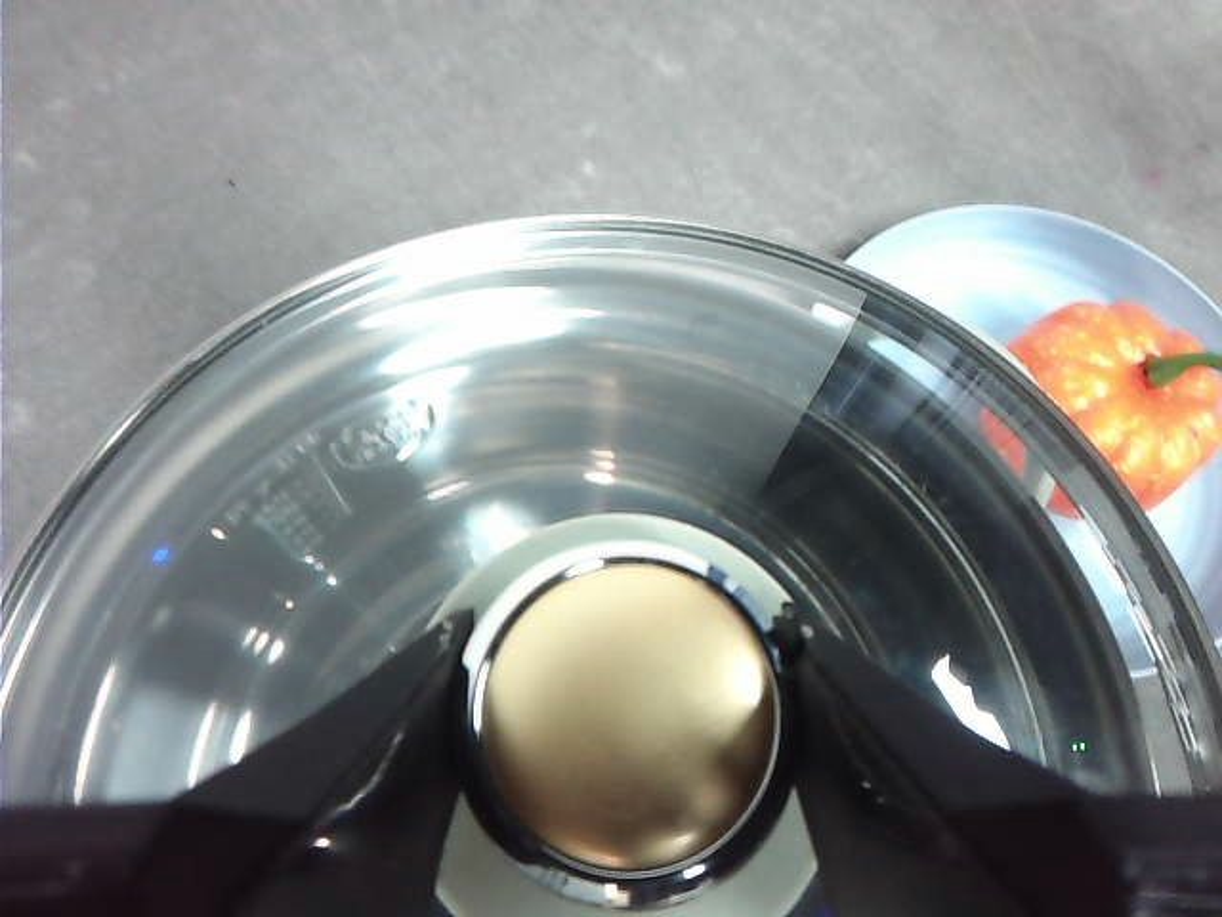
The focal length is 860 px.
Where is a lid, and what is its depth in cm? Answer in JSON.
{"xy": [468, 390], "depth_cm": 20.8}
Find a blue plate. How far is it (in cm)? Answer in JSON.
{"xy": [995, 266], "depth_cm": 40.0}
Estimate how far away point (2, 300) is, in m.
0.36
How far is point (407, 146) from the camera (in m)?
0.40
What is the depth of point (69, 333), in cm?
35.3
